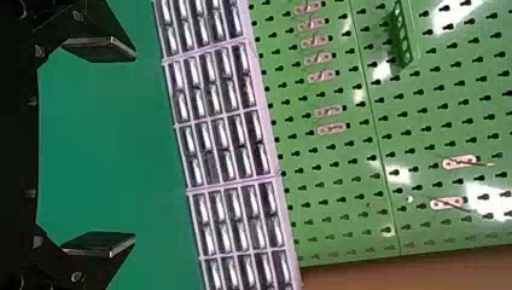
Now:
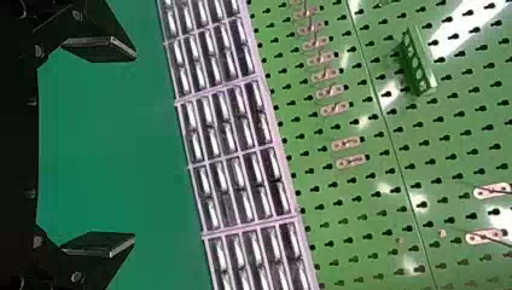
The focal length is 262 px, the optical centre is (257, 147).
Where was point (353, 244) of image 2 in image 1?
[327, 206]
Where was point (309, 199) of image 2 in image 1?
[290, 163]
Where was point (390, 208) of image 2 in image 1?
[365, 174]
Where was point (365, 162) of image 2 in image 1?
[345, 130]
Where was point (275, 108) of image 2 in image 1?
[263, 72]
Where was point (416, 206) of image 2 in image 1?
[388, 173]
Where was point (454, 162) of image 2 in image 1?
[428, 134]
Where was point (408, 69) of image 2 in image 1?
[396, 40]
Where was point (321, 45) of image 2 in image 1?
[313, 10]
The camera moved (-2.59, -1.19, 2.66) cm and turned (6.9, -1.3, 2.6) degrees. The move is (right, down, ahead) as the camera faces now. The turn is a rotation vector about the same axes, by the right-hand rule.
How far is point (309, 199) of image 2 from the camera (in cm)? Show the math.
Match in image 1: (290, 163)
Lens distortion: small
With the camera's turn undone = (290, 163) rotated by (-6.9, 1.3, -2.6) degrees = (298, 193)
Shift in x = 298 - 309 = -11 px
Pixels from centre = 298 - 257 = 41 px
Depth = (focal length * move right - pixels from centre * move ahead) / shift = (262 * (-2.59) - 41 * 2.66) / (-11) = (-678.58 - 109.06) / (-11) = -787.64 / (-11) = 71.6 cm
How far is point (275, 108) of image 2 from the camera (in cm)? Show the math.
Match in image 1: (263, 72)
Lens distortion: small
With the camera's turn undone = (263, 72) rotated by (-6.9, 1.3, -2.6) degrees = (266, 105)
Shift in x = 266 - 275 = -9 px, too small to triangulate
Estimated depth: about 75.6 cm
